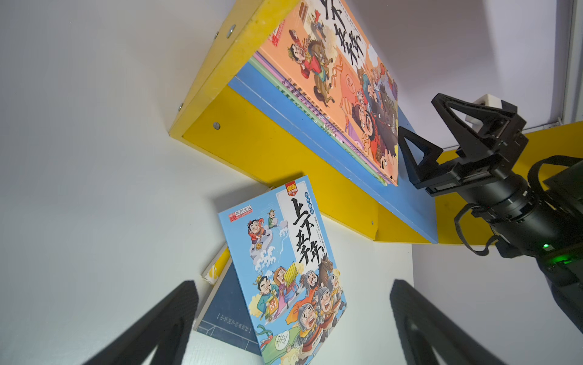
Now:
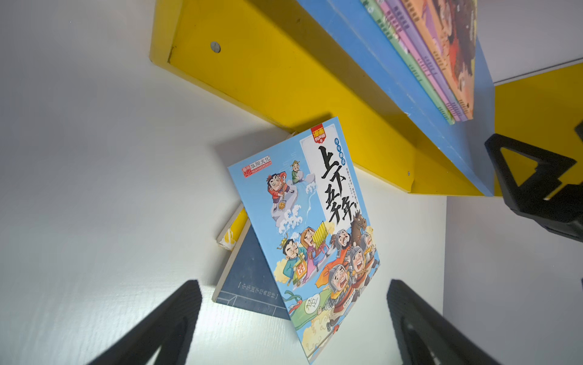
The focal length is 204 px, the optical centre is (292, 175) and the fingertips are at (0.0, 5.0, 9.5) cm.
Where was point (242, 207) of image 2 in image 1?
[226, 246]
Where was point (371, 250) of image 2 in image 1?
[337, 291]
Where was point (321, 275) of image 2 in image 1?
[290, 312]
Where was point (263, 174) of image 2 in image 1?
[245, 219]
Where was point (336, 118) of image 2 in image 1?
[306, 176]
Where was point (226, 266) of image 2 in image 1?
[208, 298]
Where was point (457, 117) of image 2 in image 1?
[388, 181]
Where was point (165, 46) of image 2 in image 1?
[182, 125]
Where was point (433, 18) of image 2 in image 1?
[354, 128]
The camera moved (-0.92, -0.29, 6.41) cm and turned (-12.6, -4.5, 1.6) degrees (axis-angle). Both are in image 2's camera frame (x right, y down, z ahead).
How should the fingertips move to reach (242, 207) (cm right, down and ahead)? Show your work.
In image 1: (226, 246)
Lens distortion: small
With the camera's turn undone = (226, 246) rotated by (12.6, 4.5, -1.6) degrees = (247, 199)
Parallax in y = 199 - 207 = -8 px, too small to triangulate
Estimated depth ~ 20.9 cm
Right of the camera ~ -5.1 cm
Down from the camera ~ 3.0 cm
Offset = (right, down, depth) - fingertips = (-5.1, 3.0, 20.9) - (0.0, 5.0, 9.5) = (-5.1, -2.0, 11.4) cm
Is that point where the fingertips would close? no
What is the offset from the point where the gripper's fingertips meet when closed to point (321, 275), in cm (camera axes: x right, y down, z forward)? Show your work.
In image 1: (290, 312)
Lens distortion: small, but non-square pixels can throw off triangulation
Estimated depth ~ 24.9 cm
Right of the camera ~ 3.5 cm
Down from the camera ~ 11.4 cm
Offset = (right, down, depth) - fingertips = (3.5, 11.4, 24.9) - (0.0, 5.0, 9.5) = (3.5, 6.4, 15.4) cm
Is that point where the fingertips would close? no
